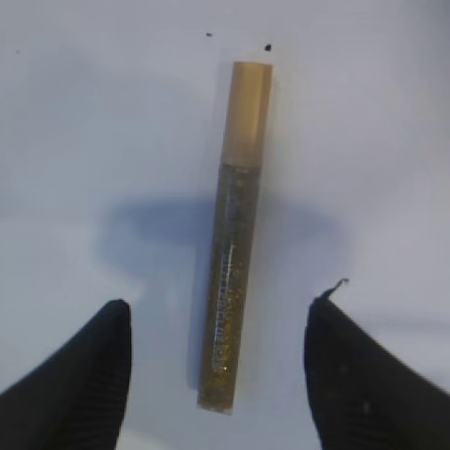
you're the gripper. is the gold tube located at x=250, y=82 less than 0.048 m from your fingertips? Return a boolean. False
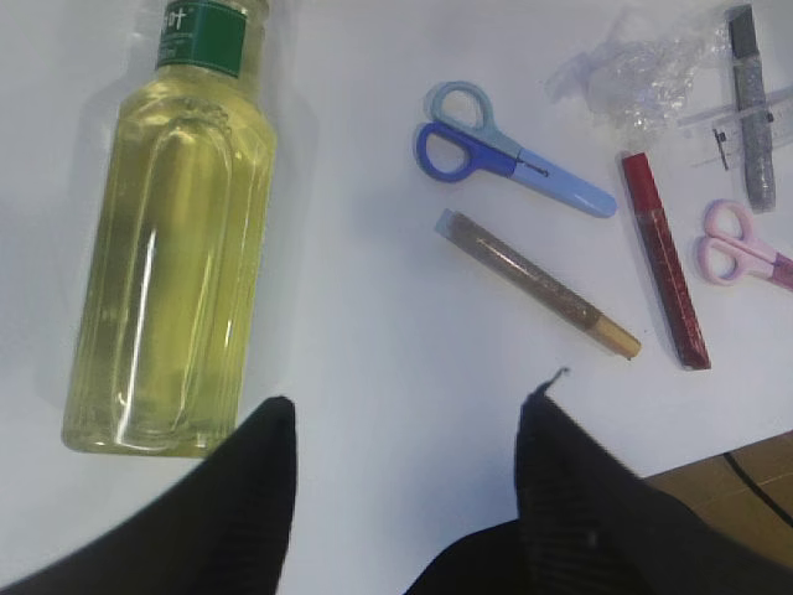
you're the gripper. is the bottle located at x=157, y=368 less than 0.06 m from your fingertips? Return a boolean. False
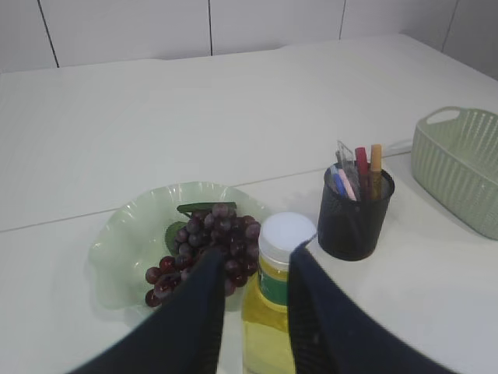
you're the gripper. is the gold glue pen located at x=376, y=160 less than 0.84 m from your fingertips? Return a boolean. True
